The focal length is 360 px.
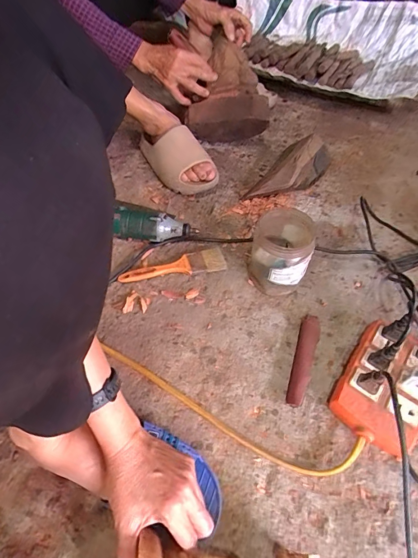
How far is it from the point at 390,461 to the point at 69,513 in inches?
15.73

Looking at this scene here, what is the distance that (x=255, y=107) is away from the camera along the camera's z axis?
770 mm

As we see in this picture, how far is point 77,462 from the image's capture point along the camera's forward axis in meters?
0.386

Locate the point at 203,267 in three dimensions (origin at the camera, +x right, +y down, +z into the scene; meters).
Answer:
(-0.010, -0.021, 0.622)

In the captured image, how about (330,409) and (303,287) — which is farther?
(303,287)

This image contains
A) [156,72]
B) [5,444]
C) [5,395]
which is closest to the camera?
[5,395]

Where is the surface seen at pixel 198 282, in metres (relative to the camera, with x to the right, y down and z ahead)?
(-0.017, 0.006, 0.617)

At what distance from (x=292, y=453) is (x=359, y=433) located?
0.293ft

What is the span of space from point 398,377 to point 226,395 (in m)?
0.244

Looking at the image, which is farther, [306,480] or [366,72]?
[366,72]

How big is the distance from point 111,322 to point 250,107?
0.535 metres

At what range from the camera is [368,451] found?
469 millimetres

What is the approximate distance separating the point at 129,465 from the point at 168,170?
0.556 m

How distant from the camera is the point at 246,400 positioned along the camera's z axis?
503 millimetres

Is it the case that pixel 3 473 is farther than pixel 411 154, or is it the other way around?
pixel 411 154

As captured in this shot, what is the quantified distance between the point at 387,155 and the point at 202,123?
0.498m

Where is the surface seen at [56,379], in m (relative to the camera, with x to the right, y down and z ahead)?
(-0.085, 0.055, 0.199)

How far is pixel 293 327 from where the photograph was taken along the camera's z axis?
0.578 meters

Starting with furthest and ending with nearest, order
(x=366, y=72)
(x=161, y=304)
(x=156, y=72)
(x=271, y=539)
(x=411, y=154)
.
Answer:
1. (x=366, y=72)
2. (x=411, y=154)
3. (x=156, y=72)
4. (x=161, y=304)
5. (x=271, y=539)

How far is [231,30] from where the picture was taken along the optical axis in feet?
2.531

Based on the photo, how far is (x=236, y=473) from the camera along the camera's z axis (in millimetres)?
446

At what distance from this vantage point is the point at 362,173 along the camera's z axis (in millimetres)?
850

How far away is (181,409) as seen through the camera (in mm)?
486
